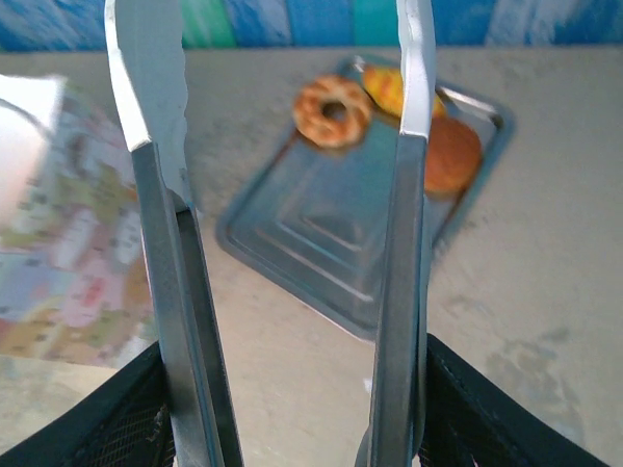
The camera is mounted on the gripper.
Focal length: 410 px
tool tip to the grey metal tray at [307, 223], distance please The gap is 42 cm.
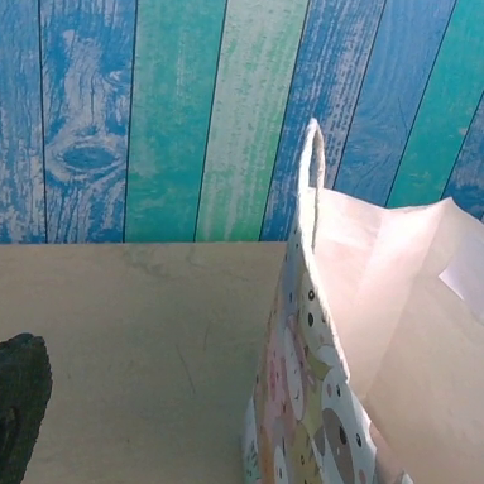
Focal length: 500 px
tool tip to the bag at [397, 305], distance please The gap is 29 cm.
